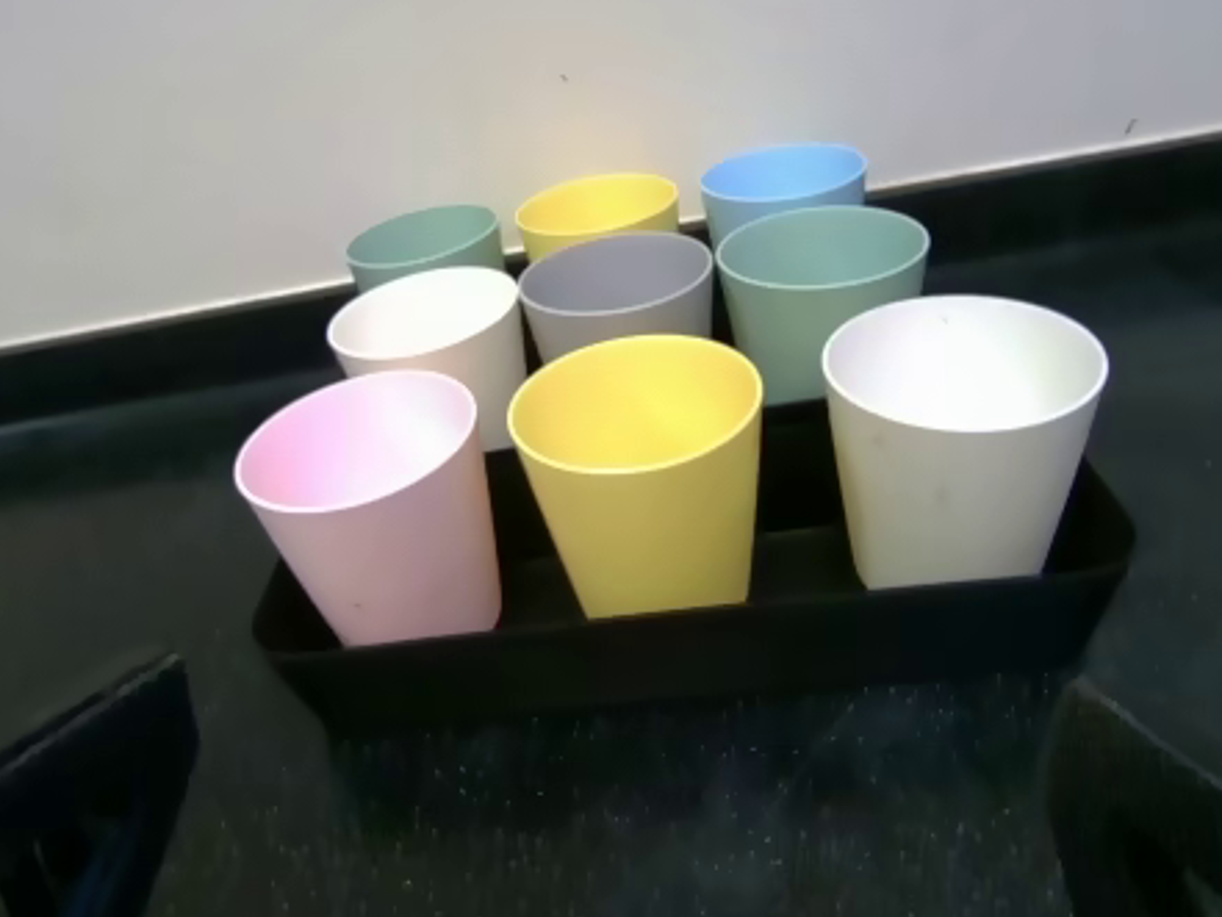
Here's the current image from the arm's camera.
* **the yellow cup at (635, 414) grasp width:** 6.5 centimetres
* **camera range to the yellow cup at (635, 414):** 30.1 centimetres
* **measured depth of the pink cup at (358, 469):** 30.0 centimetres
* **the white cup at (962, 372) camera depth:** 28.2 centimetres
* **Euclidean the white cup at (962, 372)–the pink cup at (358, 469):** 19.7 centimetres
